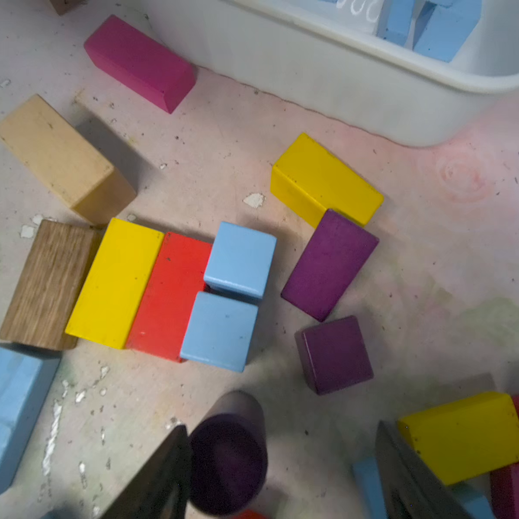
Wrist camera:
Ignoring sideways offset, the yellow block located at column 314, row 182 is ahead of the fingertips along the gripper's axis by 9.9 centimetres.
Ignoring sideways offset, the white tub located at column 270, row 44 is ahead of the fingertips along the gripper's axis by 12.5 centimetres.
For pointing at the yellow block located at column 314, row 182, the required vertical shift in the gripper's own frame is up.
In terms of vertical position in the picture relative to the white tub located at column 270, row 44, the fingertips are further down.
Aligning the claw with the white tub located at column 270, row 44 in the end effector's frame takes 0.5 centimetres to the left and 11.8 centimetres up.
